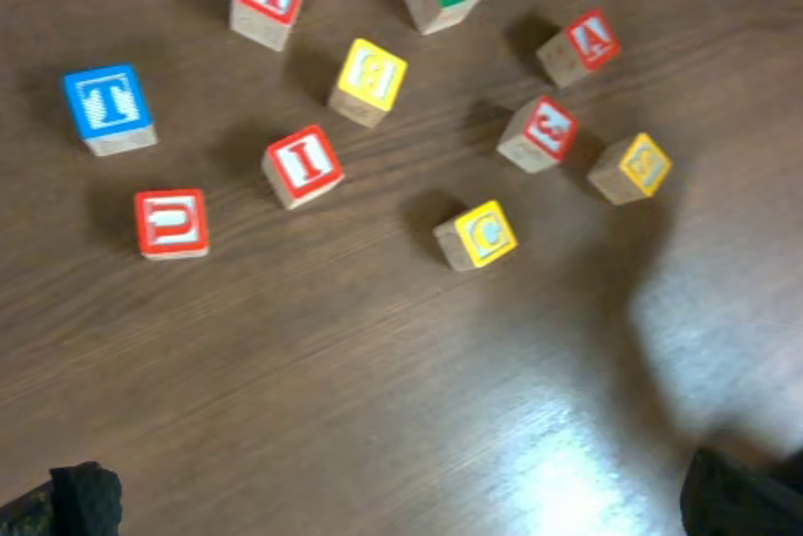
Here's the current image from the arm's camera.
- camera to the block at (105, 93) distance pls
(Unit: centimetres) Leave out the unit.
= 24.8
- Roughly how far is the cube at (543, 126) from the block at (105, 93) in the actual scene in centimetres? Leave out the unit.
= 23.4
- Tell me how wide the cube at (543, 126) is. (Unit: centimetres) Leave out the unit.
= 3.7
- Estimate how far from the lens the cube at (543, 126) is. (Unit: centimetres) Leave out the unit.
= 31.8
